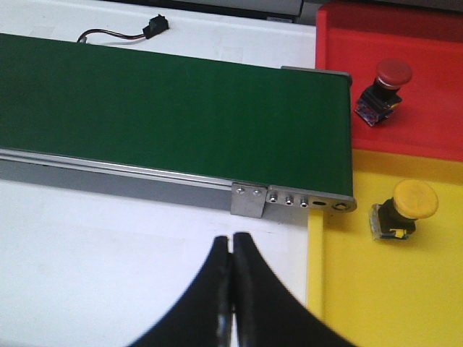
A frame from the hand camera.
[request] Is the yellow button @ x=415, y=199 less than 21in from where the fingers end?
[reply] Yes
[request] So how far away from us is the yellow tray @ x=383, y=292 in this picture? Tell me briefly.
[reply] 13.3in from the camera.
[request] Which way is the red button @ x=393, y=70 from the gripper, left or right? Tell me briefly.
[reply] Right, I think.
[request] By how much should the gripper move forward to bring its tips level with the red button @ x=393, y=70? Tell me briefly.
[reply] 11.7in ahead.
[request] Sideways adjustment for the yellow tray? Tell me briefly.
[reply] Roughly 5.6in right.
